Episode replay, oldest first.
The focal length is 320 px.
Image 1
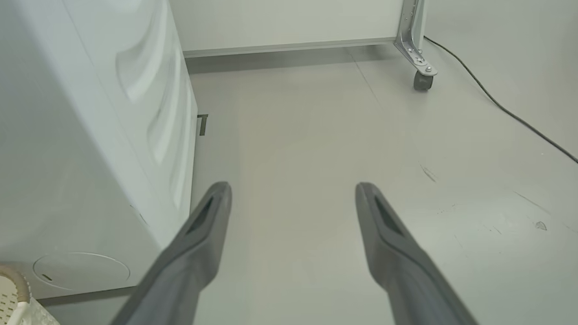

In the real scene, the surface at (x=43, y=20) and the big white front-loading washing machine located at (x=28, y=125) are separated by 7.8 cm, point to point.
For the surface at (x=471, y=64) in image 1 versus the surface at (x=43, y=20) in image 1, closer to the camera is the surface at (x=43, y=20) in image 1.
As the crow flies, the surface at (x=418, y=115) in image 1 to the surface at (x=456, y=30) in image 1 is 52.8 cm.
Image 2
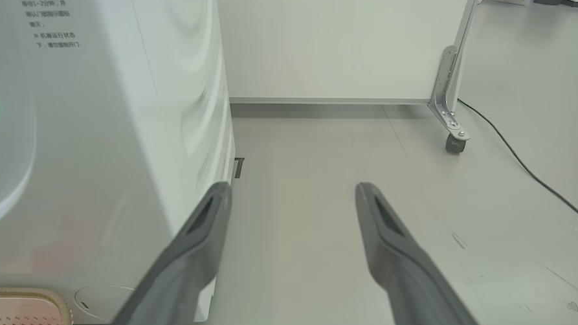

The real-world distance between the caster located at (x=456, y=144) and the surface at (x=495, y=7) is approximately 194.1 cm.
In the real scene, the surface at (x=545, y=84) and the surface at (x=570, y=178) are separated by 59.6 cm, point to point.
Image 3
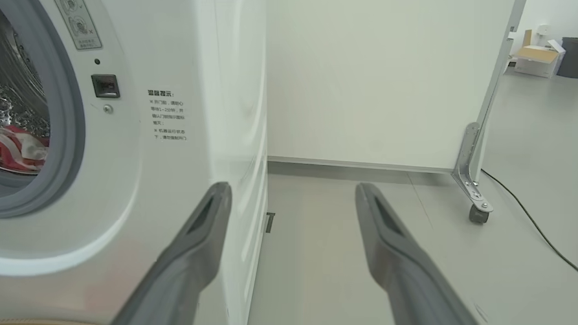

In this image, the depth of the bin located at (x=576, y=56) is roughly 229.3 cm.
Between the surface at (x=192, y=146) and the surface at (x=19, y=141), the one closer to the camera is the surface at (x=192, y=146).
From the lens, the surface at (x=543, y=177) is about 106.7 cm away.
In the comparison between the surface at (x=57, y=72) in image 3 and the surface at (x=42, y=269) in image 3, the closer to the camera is the surface at (x=57, y=72) in image 3.
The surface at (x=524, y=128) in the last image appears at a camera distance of 142.9 cm.
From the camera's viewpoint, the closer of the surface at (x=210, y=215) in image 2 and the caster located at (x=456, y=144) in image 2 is the surface at (x=210, y=215) in image 2.
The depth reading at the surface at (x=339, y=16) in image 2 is 74.0 cm.
